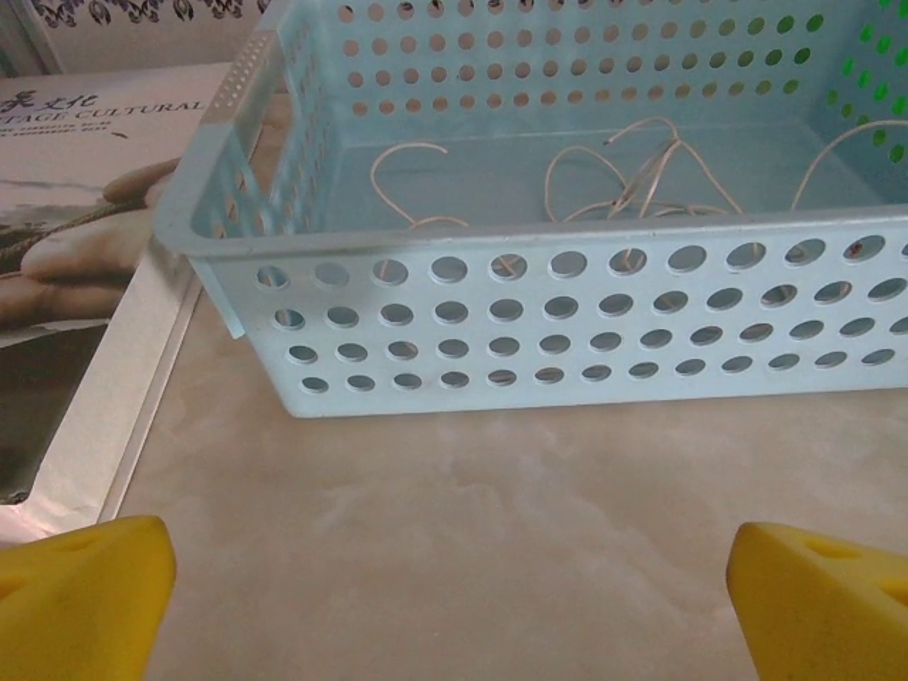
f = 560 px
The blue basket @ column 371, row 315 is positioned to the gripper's left.
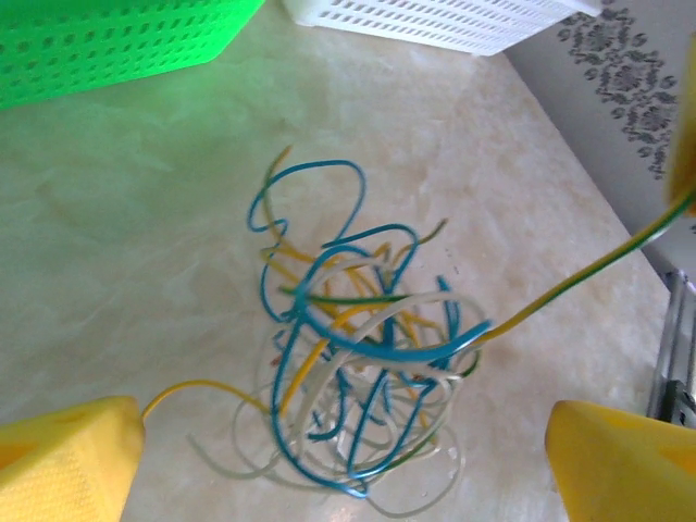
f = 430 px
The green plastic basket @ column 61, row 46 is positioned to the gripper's left.
